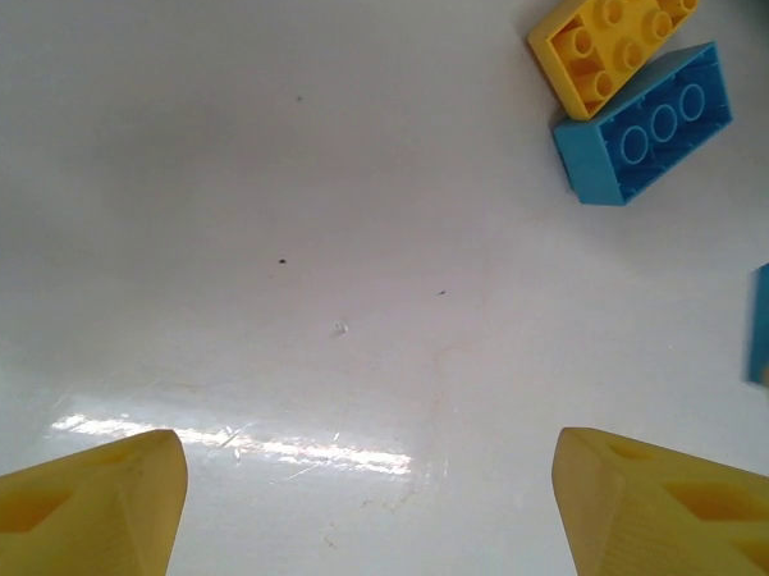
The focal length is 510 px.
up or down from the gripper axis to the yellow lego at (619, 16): up
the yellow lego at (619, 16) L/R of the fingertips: right
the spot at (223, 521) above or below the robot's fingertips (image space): below
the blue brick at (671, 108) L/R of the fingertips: right
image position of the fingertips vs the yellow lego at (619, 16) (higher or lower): lower
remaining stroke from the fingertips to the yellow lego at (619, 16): 4.5 in
